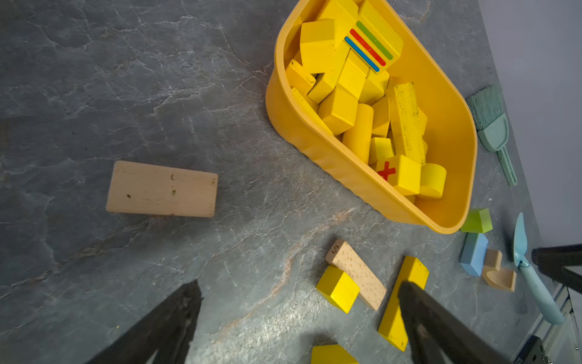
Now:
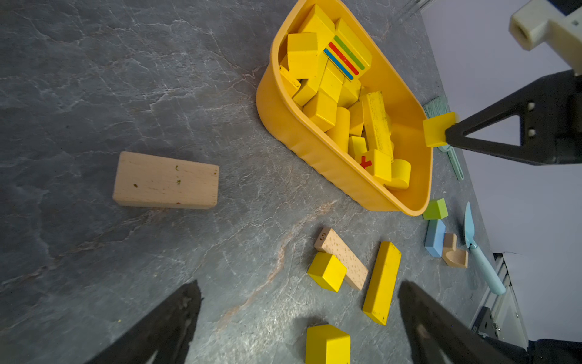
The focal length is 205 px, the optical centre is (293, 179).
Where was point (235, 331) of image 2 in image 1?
[233, 345]
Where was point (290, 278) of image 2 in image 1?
[296, 292]
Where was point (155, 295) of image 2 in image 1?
[153, 303]
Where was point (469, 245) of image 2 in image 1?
[519, 263]
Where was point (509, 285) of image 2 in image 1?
[570, 311]
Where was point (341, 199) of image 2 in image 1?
[359, 207]
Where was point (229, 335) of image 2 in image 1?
[227, 349]
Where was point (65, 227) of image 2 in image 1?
[68, 232]
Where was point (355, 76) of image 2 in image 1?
[381, 68]
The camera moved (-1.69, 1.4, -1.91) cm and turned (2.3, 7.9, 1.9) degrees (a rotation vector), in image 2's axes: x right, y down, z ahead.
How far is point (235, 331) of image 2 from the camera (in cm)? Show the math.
Same point in image 1: (233, 345)
Lens distortion: small, but non-square pixels can throw off triangulation
Depth by eye ≈ 17.0 cm
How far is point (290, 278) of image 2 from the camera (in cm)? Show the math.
Same point in image 1: (296, 292)
Lens distortion: small, but non-square pixels can throw off triangulation
Depth by eye ≈ 20.5 cm
